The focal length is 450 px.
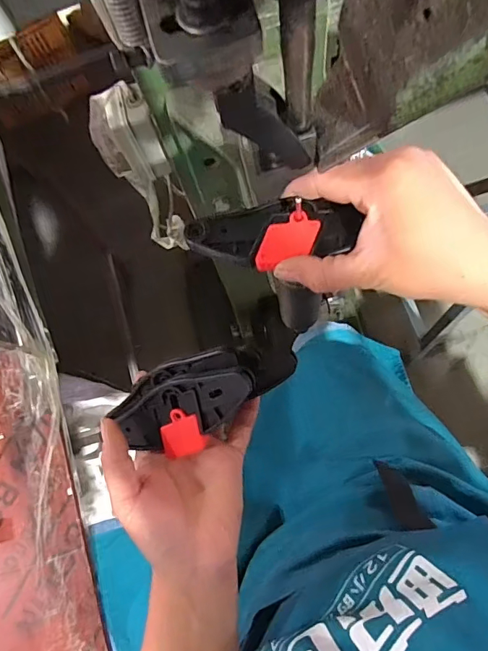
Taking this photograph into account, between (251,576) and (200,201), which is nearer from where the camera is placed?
(251,576)

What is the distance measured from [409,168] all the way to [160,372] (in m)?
0.20

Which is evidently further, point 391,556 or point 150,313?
point 150,313

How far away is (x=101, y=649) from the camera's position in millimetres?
499

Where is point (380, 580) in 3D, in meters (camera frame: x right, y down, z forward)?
(0.092, 0.171, 0.290)

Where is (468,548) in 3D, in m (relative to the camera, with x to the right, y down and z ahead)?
(0.141, 0.140, 0.270)

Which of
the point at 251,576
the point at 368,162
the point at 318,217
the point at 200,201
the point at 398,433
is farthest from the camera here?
the point at 200,201

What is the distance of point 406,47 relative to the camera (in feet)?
0.54

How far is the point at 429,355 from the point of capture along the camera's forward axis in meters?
1.37

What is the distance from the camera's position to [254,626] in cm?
37.0

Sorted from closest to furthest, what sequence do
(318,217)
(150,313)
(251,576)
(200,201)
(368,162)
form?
(368,162) < (318,217) < (251,576) < (200,201) < (150,313)

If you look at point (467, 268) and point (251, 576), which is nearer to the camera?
point (467, 268)

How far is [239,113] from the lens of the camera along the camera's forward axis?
187 mm

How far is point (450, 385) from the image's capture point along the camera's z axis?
1344 millimetres

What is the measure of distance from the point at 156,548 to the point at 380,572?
15.3 cm

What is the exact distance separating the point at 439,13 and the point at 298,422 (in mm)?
557

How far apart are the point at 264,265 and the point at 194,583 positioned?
0.21 metres

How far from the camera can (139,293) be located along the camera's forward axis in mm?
1476

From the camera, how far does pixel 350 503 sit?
18.26 inches

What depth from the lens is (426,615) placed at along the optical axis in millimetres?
235

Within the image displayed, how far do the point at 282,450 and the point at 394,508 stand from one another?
24.7cm

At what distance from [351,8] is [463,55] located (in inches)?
2.29

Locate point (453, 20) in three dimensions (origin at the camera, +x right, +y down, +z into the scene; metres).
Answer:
(0.067, -0.096, 0.151)
